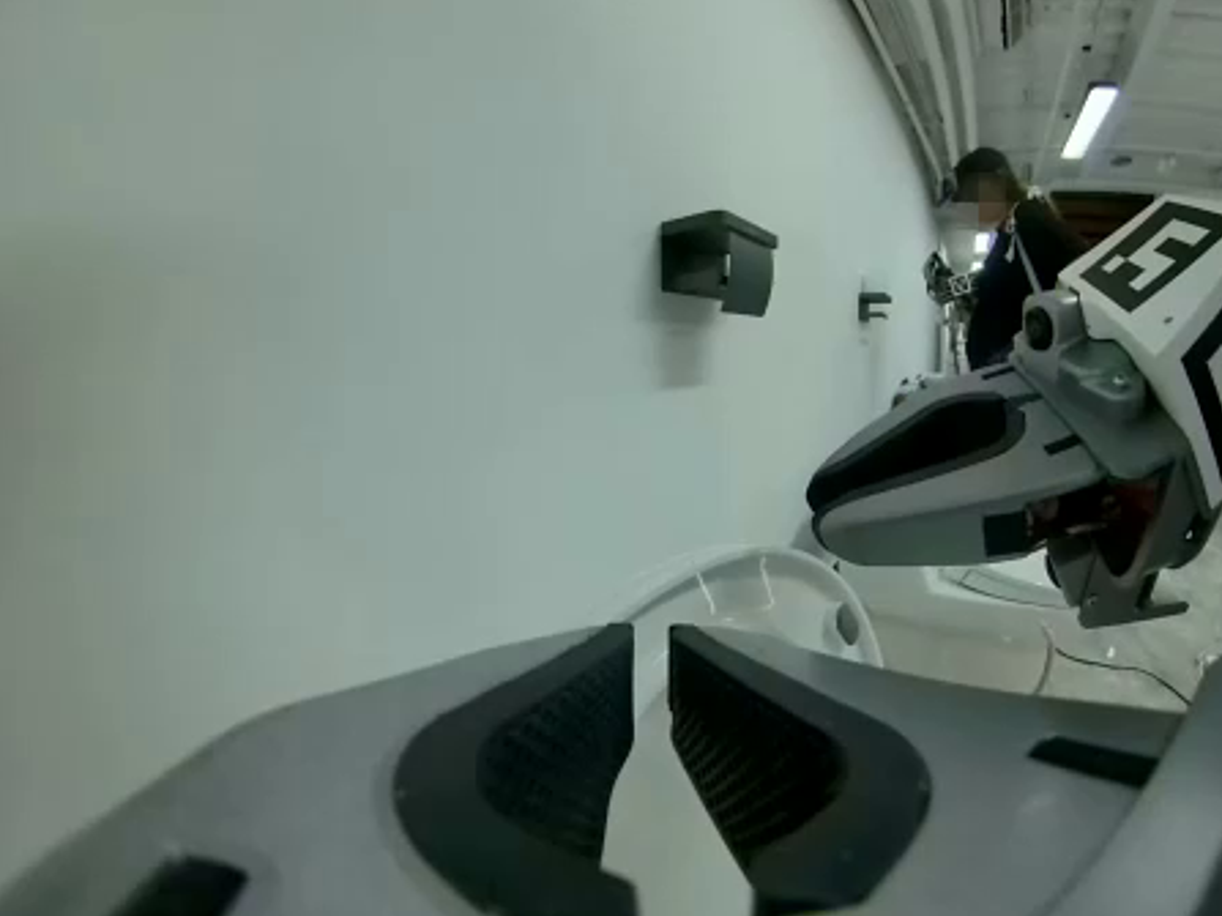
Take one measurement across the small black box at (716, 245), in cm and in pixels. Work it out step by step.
True size: about 11.5 cm
Opposite edges: (710, 299), (721, 213)
Size in the image = sqrt((721 - 710)^2 + (299 - 213)^2) = 87 px
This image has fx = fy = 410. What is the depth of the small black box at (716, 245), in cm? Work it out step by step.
Distance from the camera = focal length * true size / size in the image = 410 * 11.5 / 87 = 54.2 cm
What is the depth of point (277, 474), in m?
0.263
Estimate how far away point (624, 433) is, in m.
0.555
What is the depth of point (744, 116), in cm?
70.0
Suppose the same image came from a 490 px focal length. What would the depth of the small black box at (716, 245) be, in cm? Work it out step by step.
Distance from the camera = focal length * true size / size in the image = 490 * 11.5 / 87 = 64.8 cm
